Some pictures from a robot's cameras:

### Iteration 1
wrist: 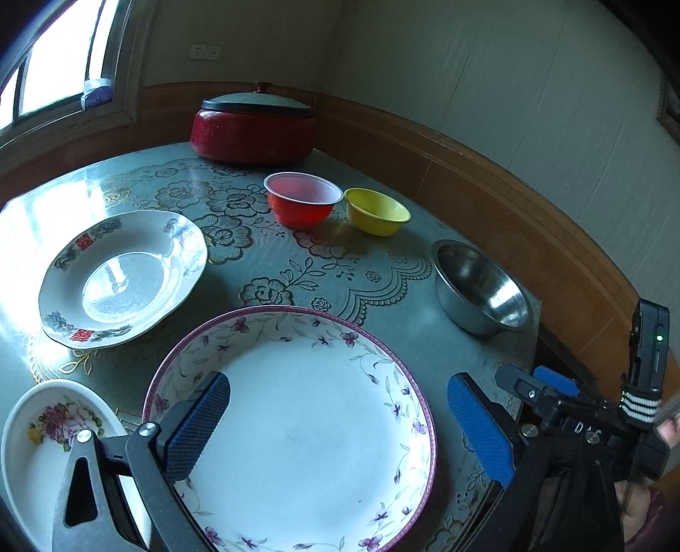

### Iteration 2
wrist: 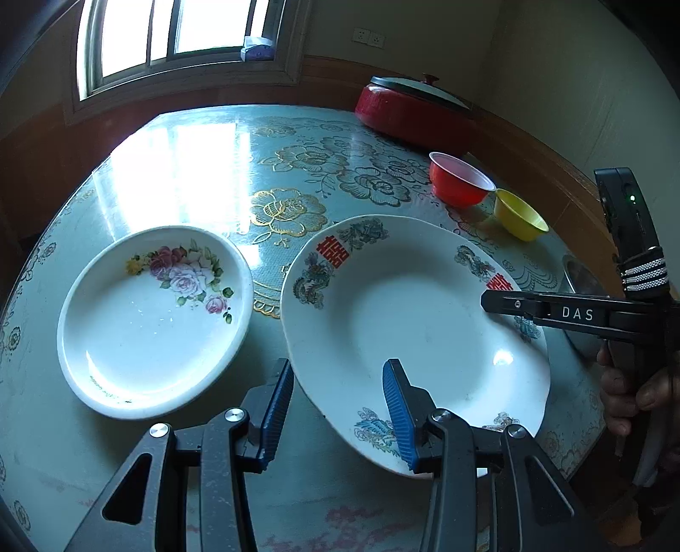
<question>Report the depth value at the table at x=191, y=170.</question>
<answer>29.5 centimeters</answer>
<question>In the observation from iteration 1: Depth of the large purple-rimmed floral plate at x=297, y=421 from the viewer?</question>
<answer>17.4 centimeters</answer>
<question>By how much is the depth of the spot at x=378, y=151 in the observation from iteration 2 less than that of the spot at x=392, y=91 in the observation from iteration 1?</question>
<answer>61.6 centimeters</answer>
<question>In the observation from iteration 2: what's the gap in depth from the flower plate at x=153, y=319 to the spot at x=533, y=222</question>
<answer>21.2 centimeters</answer>
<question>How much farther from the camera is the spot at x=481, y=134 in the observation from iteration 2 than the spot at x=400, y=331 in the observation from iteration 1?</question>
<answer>97.0 centimeters</answer>
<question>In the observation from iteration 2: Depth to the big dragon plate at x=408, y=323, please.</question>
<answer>18.2 centimeters</answer>
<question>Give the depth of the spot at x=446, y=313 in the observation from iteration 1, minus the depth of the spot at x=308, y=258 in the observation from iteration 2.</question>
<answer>14.5 centimeters</answer>
